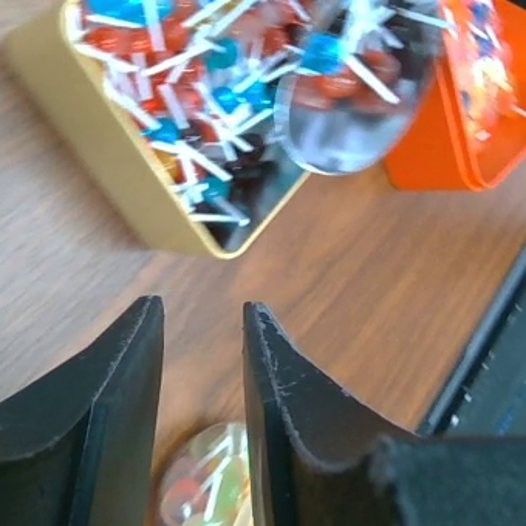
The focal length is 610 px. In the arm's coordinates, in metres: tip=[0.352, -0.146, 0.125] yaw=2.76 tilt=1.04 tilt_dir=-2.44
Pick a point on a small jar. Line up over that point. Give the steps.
Small jar: at (203, 502)
Where the gripper would land: (25, 278)
Offset right in the image ≈ 0.065 m
Offset up in the image ≈ -0.096 m
Image right, in the arm's axes = (cos(yaw), sin(yaw)) = (cos(2.76), sin(2.76)) = (-0.928, 0.372)
Image up, in the arm's axes = (-sin(yaw), cos(yaw)) = (-0.372, -0.928)
Move = offset right · image right + offset up · image up = 0.065 · (-0.928, 0.372) + (-0.096) · (-0.372, -0.928) = (-0.025, 0.113) m
Target = tip + move = (0.352, -0.146) + (-0.025, 0.113) = (0.327, -0.033) m
Distance to move = √((-0.025)² + 0.113²) = 0.116 m
Already lined up (within 0.02 m)? 0.116 ≥ 0.02, so no
